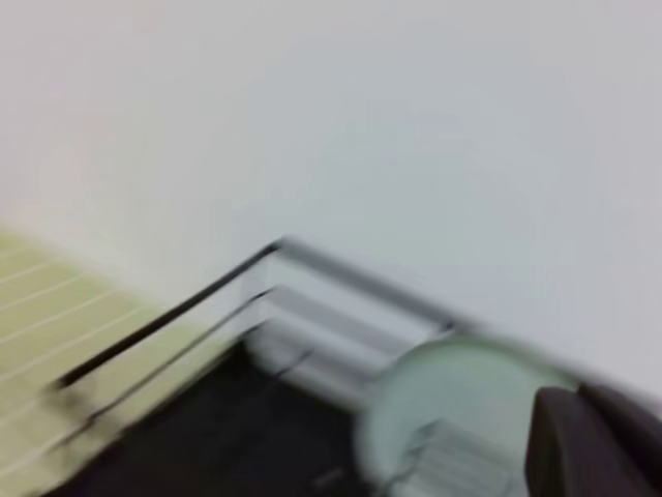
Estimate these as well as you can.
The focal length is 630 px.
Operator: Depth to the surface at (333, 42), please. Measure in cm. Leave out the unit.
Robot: 48.4
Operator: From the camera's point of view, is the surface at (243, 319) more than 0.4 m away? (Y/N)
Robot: Y
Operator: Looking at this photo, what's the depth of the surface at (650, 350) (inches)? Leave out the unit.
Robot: 19.5
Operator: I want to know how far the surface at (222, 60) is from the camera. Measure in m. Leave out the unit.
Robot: 0.527
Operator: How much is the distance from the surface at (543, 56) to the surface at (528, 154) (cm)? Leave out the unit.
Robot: 6.9
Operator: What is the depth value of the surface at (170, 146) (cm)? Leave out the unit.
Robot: 58.1
